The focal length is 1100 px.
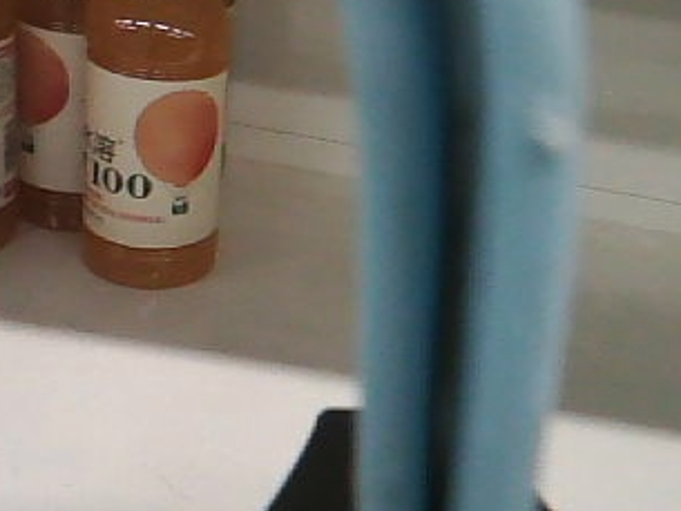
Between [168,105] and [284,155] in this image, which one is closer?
[168,105]

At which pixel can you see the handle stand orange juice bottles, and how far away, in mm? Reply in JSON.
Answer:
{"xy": [152, 74], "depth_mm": 499}

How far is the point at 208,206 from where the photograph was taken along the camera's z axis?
55.4 cm

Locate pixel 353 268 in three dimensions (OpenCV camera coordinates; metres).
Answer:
(0.007, 0.007, 0.540)

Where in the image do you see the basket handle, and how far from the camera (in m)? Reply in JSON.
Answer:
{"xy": [456, 208], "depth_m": 0.070}

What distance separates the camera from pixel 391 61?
0.230 feet

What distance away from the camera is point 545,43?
7.1cm

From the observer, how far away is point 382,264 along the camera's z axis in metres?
0.072

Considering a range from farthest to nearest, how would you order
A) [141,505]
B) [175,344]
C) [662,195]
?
[662,195] > [175,344] > [141,505]

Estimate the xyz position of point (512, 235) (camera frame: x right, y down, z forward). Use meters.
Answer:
(0.011, -0.001, 0.068)

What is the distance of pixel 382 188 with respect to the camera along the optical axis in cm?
7.1

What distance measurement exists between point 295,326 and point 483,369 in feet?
1.551

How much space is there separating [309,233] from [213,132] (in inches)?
4.47

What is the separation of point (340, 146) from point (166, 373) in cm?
23.2

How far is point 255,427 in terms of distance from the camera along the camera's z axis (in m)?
0.478

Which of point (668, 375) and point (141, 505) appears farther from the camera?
point (668, 375)

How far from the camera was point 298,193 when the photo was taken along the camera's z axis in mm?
663

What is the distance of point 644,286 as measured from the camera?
61.3 cm

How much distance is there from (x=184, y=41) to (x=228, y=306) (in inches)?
5.23
